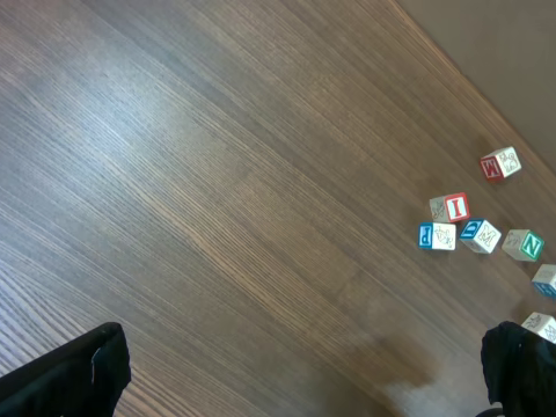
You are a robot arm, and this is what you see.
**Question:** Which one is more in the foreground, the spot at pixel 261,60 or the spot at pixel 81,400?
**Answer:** spot at pixel 81,400

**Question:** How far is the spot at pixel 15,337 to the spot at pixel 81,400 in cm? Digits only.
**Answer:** 34.9

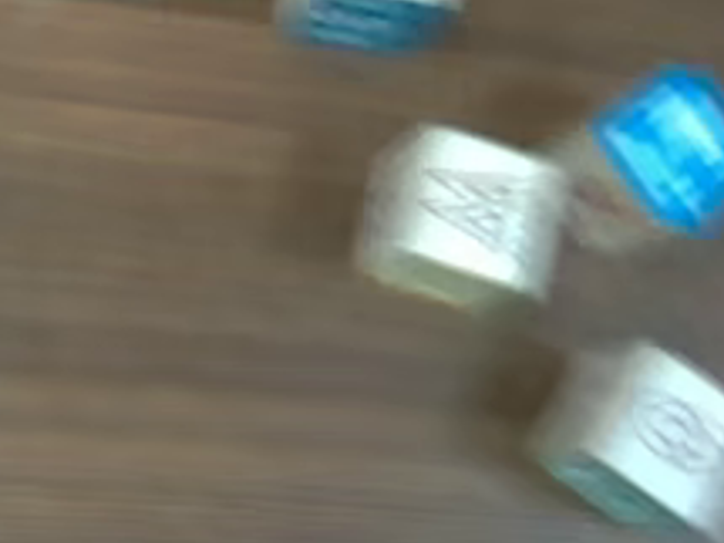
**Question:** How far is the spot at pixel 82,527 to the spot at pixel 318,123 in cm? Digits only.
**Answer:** 11.4

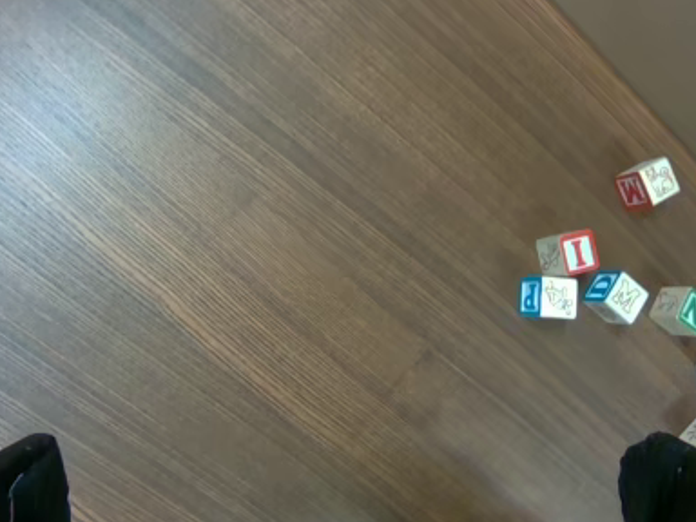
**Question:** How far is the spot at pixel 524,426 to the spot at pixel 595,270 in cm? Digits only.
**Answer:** 13.7

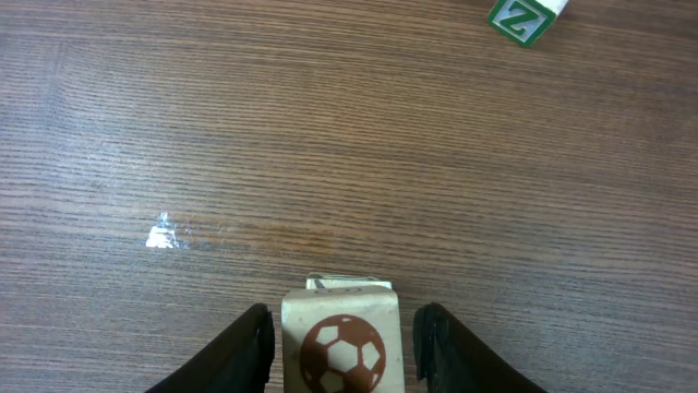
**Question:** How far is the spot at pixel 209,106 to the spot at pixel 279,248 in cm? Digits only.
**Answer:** 8.6

